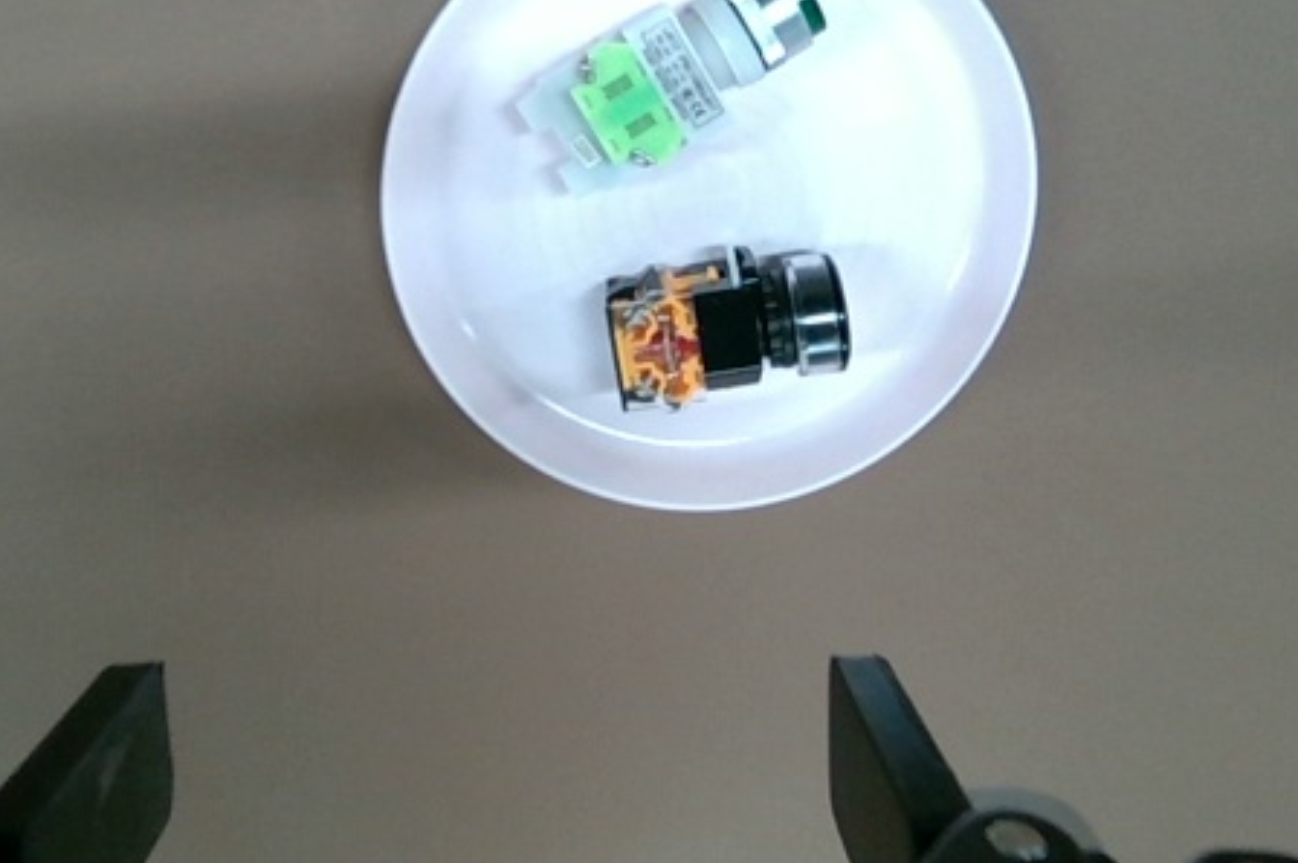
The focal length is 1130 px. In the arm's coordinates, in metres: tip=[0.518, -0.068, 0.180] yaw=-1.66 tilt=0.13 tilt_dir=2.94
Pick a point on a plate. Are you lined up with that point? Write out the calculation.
Plate: pixel (917, 152)
Where the gripper would land: (537, 320)
Error right in the picture ≈ 0.112 m
Error up in the picture ≈ 0.050 m
Picture right, in the arm's axes = (cos(yaw), sin(yaw)) = (cos(-1.66), sin(-1.66)) = (-0.089, -0.996)
Picture up, in the arm's axes = (-sin(yaw), cos(yaw)) = (0.996, -0.089)
Move = error right × picture right + error up × picture up = 0.112 × (-0.089, -0.996) + 0.050 × (0.996, -0.089) = (0.040, -0.116) m
Target = tip + move = (0.518, -0.068) + (0.040, -0.116) = (0.558, -0.184) m
Length of the move = √(0.040² + (-0.116)²) = 0.123 m
Lined up (within 0.02 m)? 0.123 ≥ 0.02, so no
